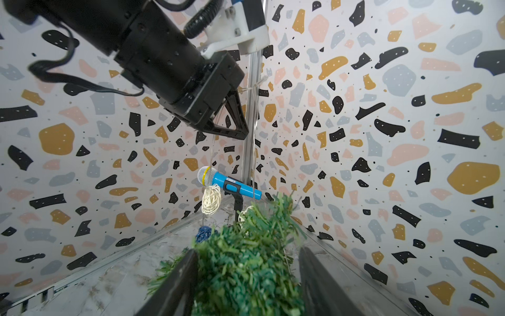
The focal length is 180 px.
Prompt: fingertips to the blue mic at (232, 185) under 80 cm?
Response: yes

